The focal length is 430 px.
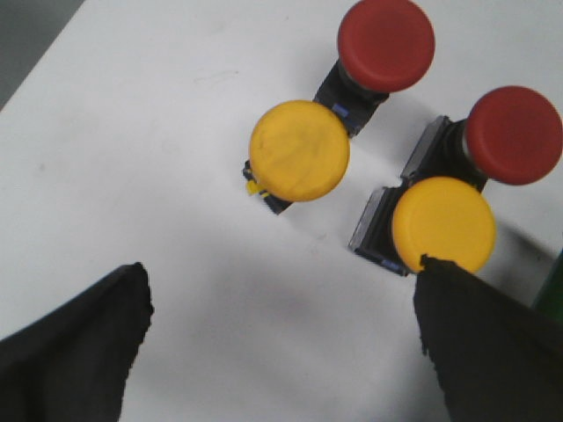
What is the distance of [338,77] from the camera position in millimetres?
199

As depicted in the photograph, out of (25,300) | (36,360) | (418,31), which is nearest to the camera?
(36,360)

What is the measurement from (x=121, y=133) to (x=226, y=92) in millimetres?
60

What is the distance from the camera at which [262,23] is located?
9.57 inches

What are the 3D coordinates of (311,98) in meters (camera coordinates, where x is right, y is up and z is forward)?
(0.016, 0.052, 0.241)

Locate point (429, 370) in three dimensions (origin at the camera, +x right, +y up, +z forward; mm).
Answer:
(77, -94, 228)

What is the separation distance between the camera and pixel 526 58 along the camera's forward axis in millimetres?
252

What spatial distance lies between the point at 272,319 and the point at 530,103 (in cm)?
15.4

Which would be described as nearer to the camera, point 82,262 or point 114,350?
point 114,350

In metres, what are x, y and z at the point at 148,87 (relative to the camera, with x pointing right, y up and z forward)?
(-0.072, 0.056, 0.234)

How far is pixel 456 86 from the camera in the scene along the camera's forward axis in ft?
0.811

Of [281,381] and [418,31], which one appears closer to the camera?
[418,31]

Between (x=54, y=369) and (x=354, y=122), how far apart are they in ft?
0.572

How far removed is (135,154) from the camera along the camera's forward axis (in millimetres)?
229

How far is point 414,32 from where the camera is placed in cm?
16.9

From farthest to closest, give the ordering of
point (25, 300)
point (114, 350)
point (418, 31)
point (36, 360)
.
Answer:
point (25, 300), point (418, 31), point (114, 350), point (36, 360)

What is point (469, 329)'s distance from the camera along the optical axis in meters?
0.091

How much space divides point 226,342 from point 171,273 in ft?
0.148

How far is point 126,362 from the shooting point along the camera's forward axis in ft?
0.327

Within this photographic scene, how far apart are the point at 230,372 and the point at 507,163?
0.161m

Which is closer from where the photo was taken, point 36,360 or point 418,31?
point 36,360

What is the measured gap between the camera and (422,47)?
168 mm

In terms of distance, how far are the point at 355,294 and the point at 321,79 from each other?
12.0cm
